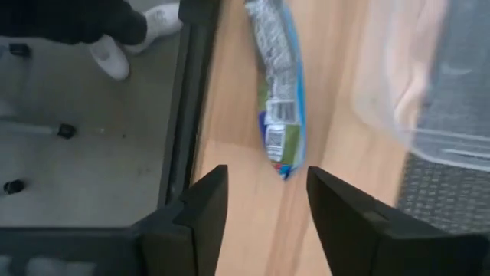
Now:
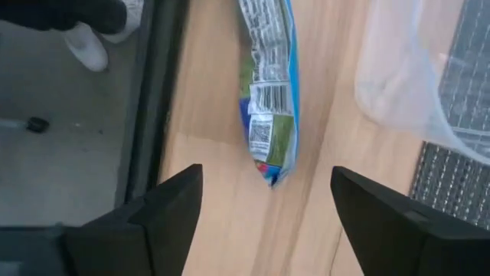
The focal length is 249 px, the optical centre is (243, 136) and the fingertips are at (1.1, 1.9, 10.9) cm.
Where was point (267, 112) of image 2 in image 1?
[280, 122]
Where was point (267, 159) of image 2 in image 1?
[281, 159]
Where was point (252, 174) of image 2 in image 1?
[269, 172]
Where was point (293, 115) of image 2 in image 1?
[300, 125]
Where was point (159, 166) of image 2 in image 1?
[193, 167]
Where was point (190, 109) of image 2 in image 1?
[218, 120]
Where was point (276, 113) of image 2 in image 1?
[287, 123]
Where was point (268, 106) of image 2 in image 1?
[280, 118]
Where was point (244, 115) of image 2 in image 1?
[262, 124]
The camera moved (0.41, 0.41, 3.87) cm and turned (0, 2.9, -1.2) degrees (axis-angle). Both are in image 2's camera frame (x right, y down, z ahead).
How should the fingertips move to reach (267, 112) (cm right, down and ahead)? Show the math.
In image 1: (280, 122)
Lens distortion: small
Corrected for the turn = (280, 122) rotated by (0, -2.9, 1.2) degrees = (267, 123)
Parallax in y = 123 - 112 = 11 px
Pixels from centre = 123 - 136 = -13 px
Depth = (focal length * move down - pixels from centre * move ahead) / parallax = (249 * 0.41 - (-13) * 3.87) / 11 = (102.09 - (-50.31)) / 11 = 152.4 / 11 = 13.9 cm
Right of the camera = (x - centre x) * depth / focal length = (267 - 243) * 13.9 / 249 = 1.3 cm
Down from the camera = (y - centre y) * depth / focal length = (112 - 136) * 13.9 / 249 = -1.3 cm
Offset = (right, down, depth) - fingertips = (1.3, -1.3, 13.9) - (1.1, 1.9, 10.9) = (0.2, -3.2, 3.0) cm
Would closing now pinch that exact spot? no
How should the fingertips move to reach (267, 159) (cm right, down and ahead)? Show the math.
In image 1: (281, 159)
Lens distortion: small
Corrected for the turn = (281, 159) rotated by (0, -2.9, 1.2) degrees = (268, 160)
Parallax in x = 268 - 267 = 1 px, too small to triangulate
Depth by eye: about 13.9 cm
Right of the camera = (x - centre x) * depth / focal length = (267 - 243) * 13.9 / 249 = 1.3 cm
Down from the camera = (y - centre y) * depth / focal length = (159 - 136) * 13.9 / 249 = 1.3 cm
Offset = (right, down, depth) - fingertips = (1.3, 1.3, 13.9) - (1.1, 1.9, 10.9) = (0.2, -0.6, 3.0) cm
Would closing now pinch that exact spot? no
